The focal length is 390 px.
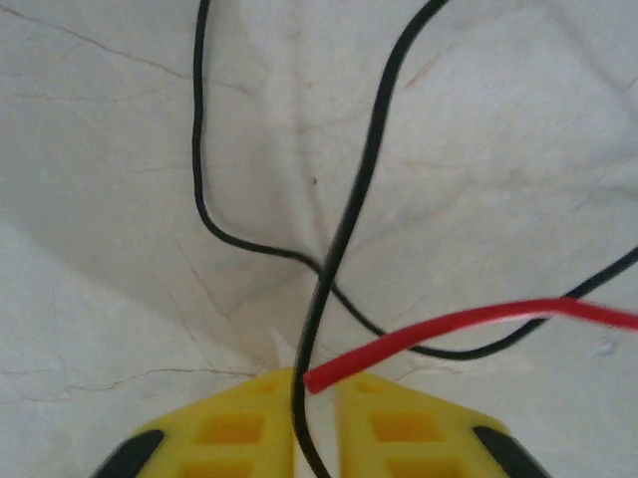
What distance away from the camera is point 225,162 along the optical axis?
0.088 metres

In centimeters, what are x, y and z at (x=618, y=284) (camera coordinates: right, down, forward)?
(7.4, 1.1, 9.4)

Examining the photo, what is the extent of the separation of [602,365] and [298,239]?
83 mm

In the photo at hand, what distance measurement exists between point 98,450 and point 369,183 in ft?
0.317

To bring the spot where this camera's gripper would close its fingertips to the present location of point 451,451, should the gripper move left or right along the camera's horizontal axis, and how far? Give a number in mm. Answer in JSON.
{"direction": "right", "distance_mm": 20}

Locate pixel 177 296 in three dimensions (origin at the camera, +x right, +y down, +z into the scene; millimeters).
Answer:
(-32, 13, 93)

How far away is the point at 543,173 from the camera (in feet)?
0.292

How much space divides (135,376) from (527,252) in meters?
0.100

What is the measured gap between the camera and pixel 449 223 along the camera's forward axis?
91 mm

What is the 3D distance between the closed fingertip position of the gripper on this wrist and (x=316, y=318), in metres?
0.017

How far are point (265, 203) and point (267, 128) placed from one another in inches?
0.65

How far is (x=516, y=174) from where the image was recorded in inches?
3.50

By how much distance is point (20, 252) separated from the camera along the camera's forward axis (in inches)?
3.58

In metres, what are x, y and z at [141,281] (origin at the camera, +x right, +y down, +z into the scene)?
(-0.041, 0.010, 0.093)

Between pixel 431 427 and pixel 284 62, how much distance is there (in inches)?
3.07

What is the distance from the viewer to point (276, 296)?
9.3 cm

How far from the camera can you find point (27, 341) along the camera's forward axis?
3.74 inches

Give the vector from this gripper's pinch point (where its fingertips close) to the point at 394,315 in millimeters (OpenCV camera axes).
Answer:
(19, -17, 2)

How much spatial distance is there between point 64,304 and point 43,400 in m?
0.027

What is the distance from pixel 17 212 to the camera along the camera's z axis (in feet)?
0.293

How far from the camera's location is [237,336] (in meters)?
0.095

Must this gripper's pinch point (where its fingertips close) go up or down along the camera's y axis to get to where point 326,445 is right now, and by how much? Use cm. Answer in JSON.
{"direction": "down", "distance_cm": 1.8}
